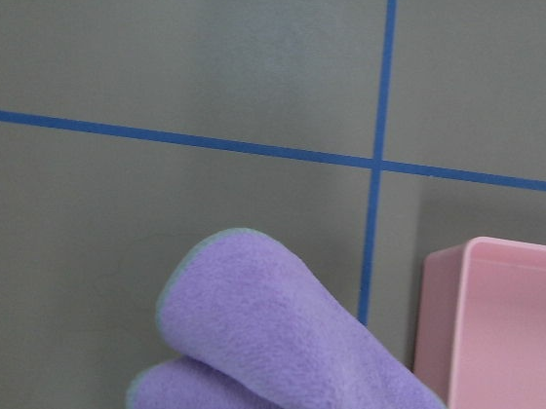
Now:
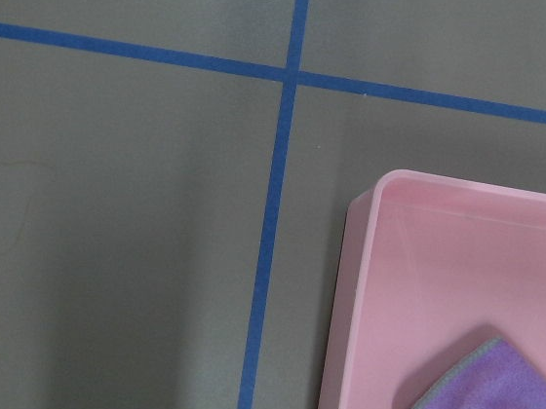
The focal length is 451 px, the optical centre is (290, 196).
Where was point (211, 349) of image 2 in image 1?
hidden
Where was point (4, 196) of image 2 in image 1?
[168, 259]
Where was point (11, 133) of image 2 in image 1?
[173, 211]
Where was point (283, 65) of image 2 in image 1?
[370, 156]
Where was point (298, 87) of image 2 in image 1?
[383, 172]
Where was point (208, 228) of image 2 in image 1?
[320, 280]
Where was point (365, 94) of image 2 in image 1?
[432, 176]
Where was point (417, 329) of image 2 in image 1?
[483, 357]
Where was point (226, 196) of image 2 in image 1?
[333, 255]
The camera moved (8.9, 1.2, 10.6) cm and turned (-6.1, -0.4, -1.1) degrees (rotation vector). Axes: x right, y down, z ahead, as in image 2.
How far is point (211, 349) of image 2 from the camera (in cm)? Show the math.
Same point in image 1: hidden, so can't triangulate
Estimated depth ≈ 32.0 cm
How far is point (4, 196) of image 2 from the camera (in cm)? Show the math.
Same point in image 1: (168, 259)
Lens distortion: small
Corrected for the turn = (168, 259) rotated by (6.1, 0.4, 1.1) degrees = (172, 208)
Parallax in x = 172 - 4 = 168 px
Pixels from centre = 172 - 290 = -118 px
Depth = (focal length * move right - pixels from centre * move ahead) / parallax = (451 * 8.9 - (-118) * 10.6) / 168 = (4013.9 - (-1250.8)) / 168 = 5264.7 / 168 = 31.3 cm
